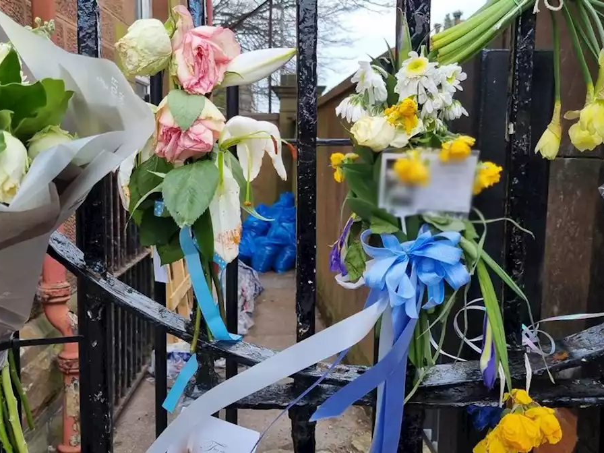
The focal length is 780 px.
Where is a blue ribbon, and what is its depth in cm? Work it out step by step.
Pixel: (203, 289)
Opposite edges: (180, 228), (223, 341)
Size in pixels = sqrt((223 - 180)^2 + (341 - 228)^2) = 121 px
Real size ≈ 12.9 cm
Depth = focal length * real size / size in pixels = 780 * 12.9 / 121 = 83.2 cm
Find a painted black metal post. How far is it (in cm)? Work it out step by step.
Pixel: (232, 265)
Opposite edges: (230, 420), (232, 86)
Size in pixels = sqrt((232 - 230)^2 + (420 - 86)^2) = 334 px
Real size ≈ 42.6 cm
Depth = focal length * real size / size in pixels = 780 * 42.6 / 334 = 99.5 cm
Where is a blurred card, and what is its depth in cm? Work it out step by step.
Pixel: (431, 194)
Opposite edges: (378, 191), (473, 182)
Size in pixels = sqrt((473 - 378)^2 + (191 - 182)^2) = 95 px
Real size ≈ 9.1 cm
Depth = focal length * real size / size in pixels = 780 * 9.1 / 95 = 74.7 cm
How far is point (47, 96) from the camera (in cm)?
75.8
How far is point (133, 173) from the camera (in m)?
0.84
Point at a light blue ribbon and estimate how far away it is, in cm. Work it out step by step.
Pixel: (180, 383)
Opposite edges: (166, 410), (195, 354)
Size in pixels = sqrt((195 - 166)^2 + (410 - 354)^2) = 63 px
Real size ≈ 7.0 cm
Depth = focal length * real size / size in pixels = 780 * 7.0 / 63 = 86.7 cm
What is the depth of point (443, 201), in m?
0.75
